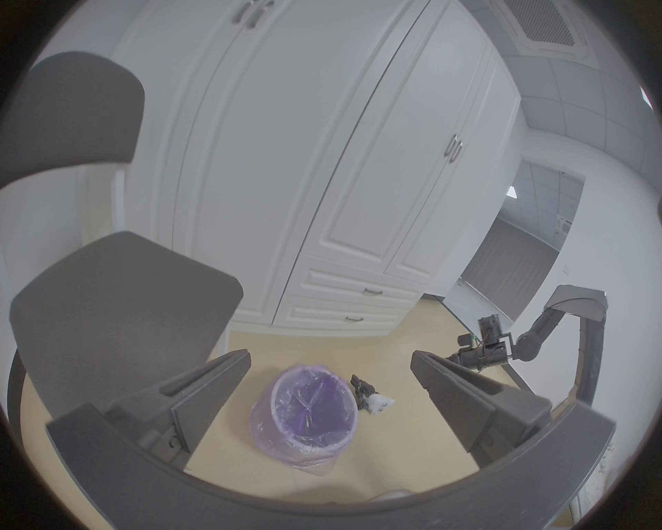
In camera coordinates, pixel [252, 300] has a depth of 632 millimeters.
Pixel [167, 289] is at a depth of 232 millimeters.
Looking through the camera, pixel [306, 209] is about 519 millimeters away.
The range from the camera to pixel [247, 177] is 417 millimeters.
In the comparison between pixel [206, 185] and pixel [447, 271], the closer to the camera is pixel [206, 185].
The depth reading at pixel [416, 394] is 773 millimeters.
